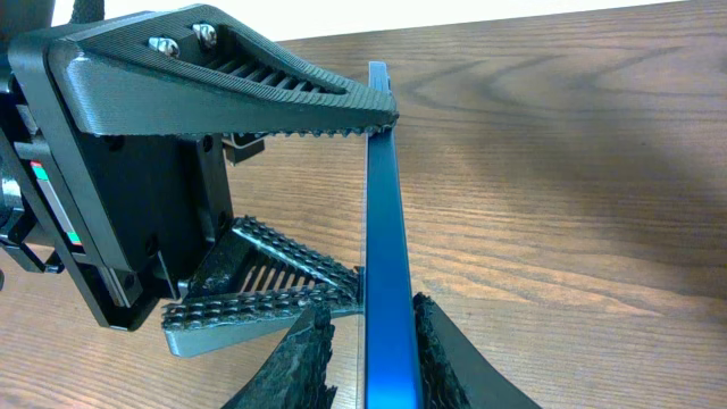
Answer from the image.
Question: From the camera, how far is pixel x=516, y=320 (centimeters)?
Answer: 35.2 cm

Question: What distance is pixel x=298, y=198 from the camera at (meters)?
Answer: 0.463 m

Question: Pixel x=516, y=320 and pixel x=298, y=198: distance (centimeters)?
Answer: 28.0 cm

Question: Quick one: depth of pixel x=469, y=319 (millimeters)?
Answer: 363 mm

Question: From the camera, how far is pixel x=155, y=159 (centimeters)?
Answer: 12.4 cm

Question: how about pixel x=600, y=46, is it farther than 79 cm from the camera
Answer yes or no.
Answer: no

